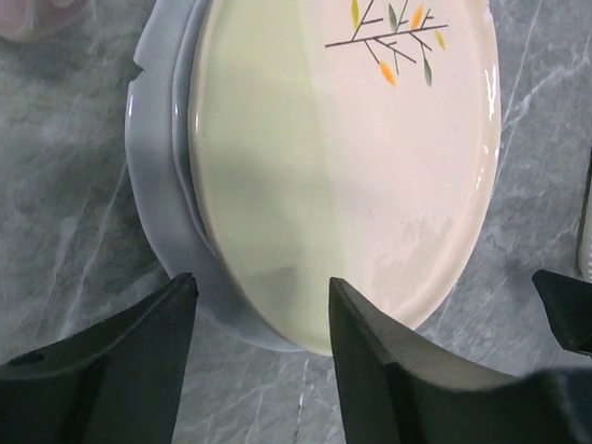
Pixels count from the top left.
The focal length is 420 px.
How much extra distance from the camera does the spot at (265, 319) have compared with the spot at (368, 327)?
Measured from the camera, the spot at (265, 319) sits behind the spot at (368, 327) by 7.1 centimetres.
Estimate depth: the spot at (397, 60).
The spot at (397, 60) appears at a camera distance of 20.5 centimetres.
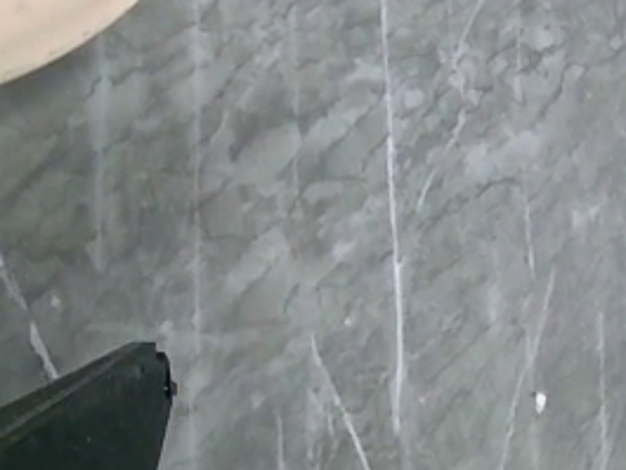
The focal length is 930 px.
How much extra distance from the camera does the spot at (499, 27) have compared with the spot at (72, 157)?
Measured from the camera, the spot at (499, 27) sits behind the spot at (72, 157) by 11.4 centimetres.
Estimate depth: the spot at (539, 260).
The spot at (539, 260) appears at a camera distance of 36.8 centimetres.
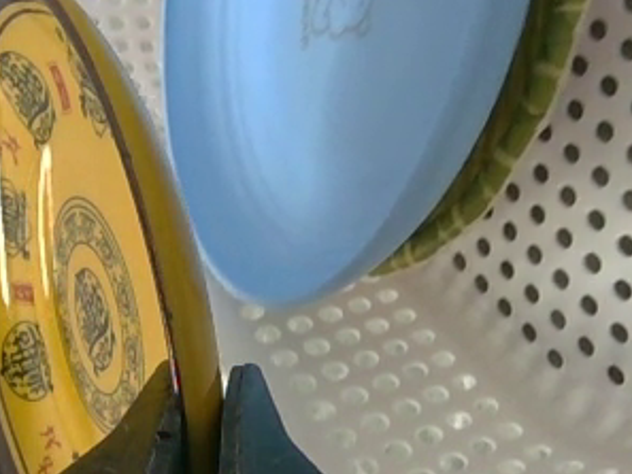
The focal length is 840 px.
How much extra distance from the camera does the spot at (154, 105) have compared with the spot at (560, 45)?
Measured from the camera, the spot at (154, 105) sits behind the spot at (560, 45) by 17.3 centimetres.
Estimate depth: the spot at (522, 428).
The spot at (522, 428) appears at a camera distance of 25.3 centimetres.
